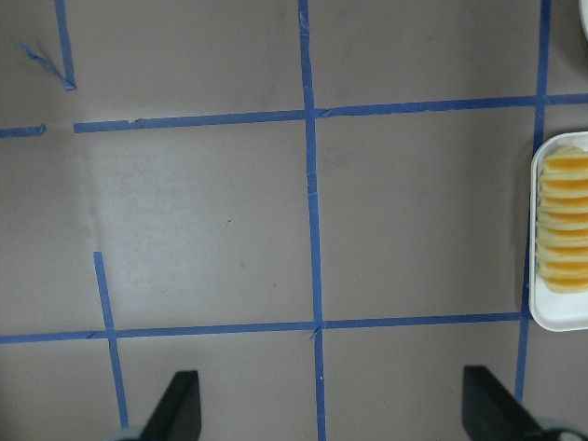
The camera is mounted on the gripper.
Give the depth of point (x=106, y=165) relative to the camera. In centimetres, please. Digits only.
46.7

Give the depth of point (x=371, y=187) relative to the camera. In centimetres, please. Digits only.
46.8

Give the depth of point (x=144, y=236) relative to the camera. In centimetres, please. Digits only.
48.5

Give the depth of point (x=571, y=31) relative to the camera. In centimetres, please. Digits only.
42.7

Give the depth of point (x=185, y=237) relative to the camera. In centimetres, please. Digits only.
48.5

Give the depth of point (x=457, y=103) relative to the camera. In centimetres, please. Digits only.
44.6

